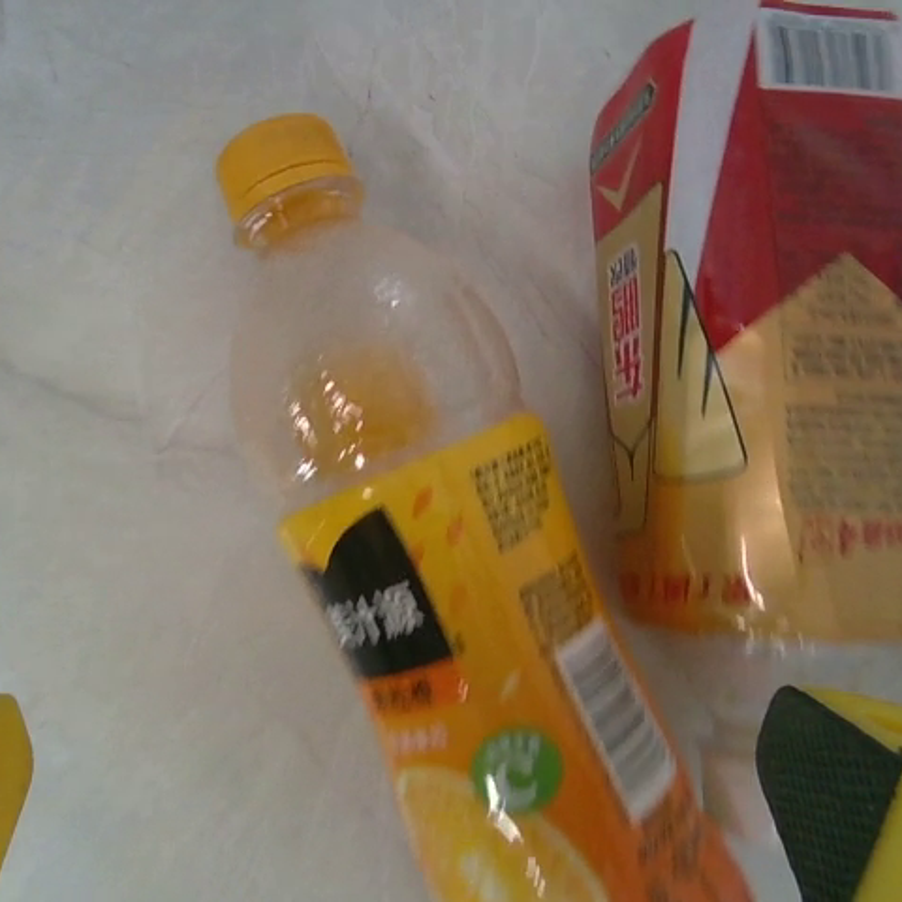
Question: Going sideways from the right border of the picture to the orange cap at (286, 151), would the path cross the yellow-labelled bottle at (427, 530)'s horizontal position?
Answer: Yes

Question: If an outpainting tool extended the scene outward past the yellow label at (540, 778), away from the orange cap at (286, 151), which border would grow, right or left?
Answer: Right

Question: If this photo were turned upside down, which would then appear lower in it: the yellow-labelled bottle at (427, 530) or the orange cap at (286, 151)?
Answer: The orange cap

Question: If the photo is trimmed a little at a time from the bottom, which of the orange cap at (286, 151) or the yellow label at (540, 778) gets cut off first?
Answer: The yellow label

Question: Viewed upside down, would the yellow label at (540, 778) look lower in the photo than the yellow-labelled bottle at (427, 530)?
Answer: No

